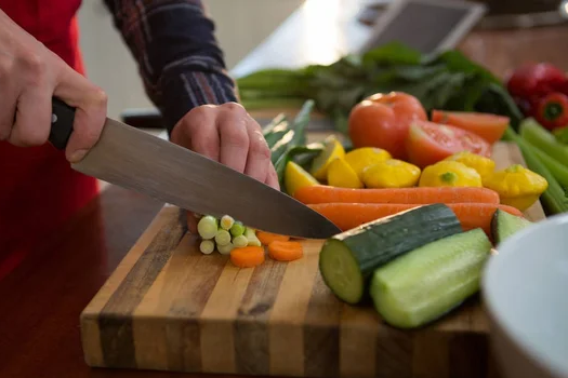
- Of the two, the yellow pattypan squash located at (x=517, y=186) and the cucumber located at (x=380, y=246), which is closest to the camera?
- the cucumber
- Estimate the physical length of the carrot located at (x=378, y=212) from the picture. Use metres.
- 0.159 m
- What distance separates the yellow pattypan squash located at (x=517, y=186) from the carrot located at (x=378, y=212) (metres)?
- 0.114 m
- Find the distance between the sliced tomato located at (x=440, y=143) and the camera. Use metres.
- 0.912 m
